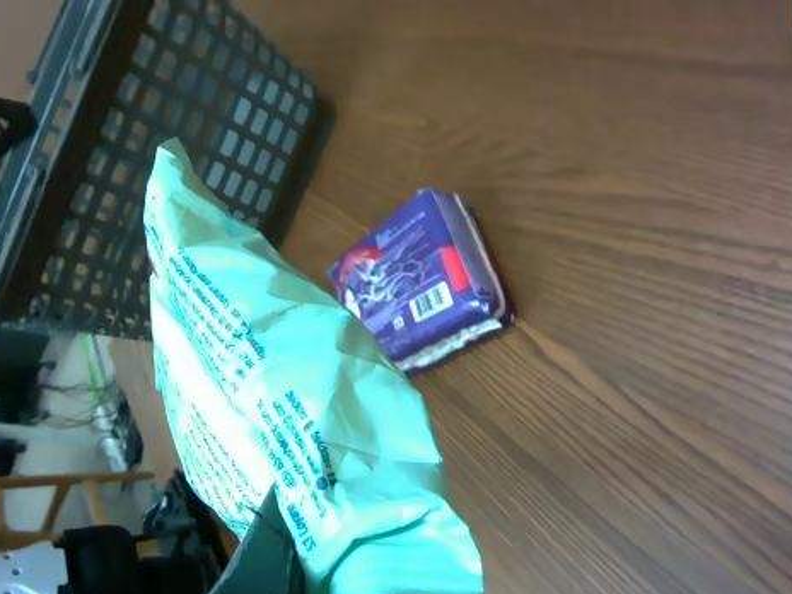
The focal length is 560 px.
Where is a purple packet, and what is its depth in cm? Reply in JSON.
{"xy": [415, 279], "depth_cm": 41.6}
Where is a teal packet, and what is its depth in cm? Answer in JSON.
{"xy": [297, 419], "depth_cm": 8.4}
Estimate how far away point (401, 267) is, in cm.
42.9
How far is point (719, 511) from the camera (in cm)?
29.2
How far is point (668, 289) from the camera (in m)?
0.34
